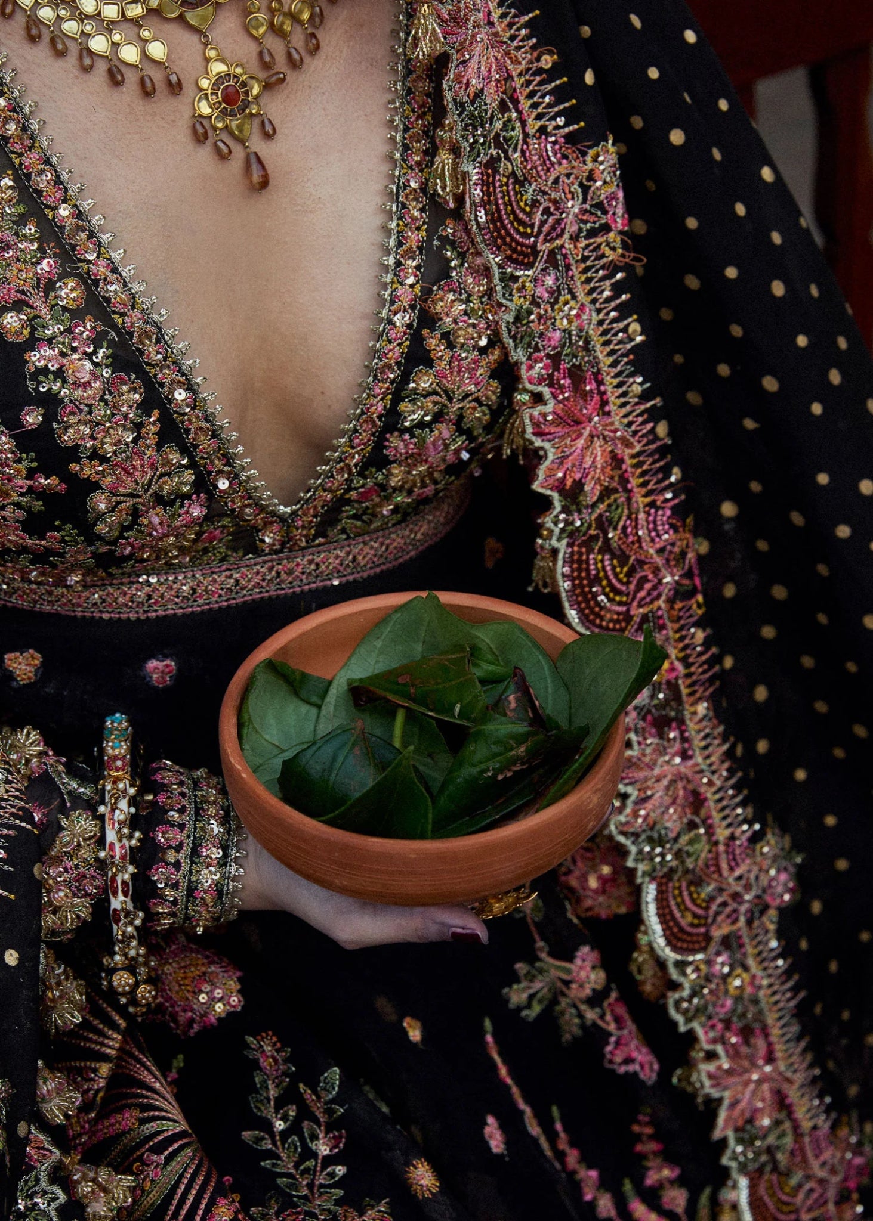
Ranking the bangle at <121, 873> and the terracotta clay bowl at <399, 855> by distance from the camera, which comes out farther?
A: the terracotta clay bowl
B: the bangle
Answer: B
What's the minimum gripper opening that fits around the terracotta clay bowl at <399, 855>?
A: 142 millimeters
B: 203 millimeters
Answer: A
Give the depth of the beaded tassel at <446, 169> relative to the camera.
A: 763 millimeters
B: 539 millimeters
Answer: A
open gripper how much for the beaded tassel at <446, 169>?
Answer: 13 millimeters
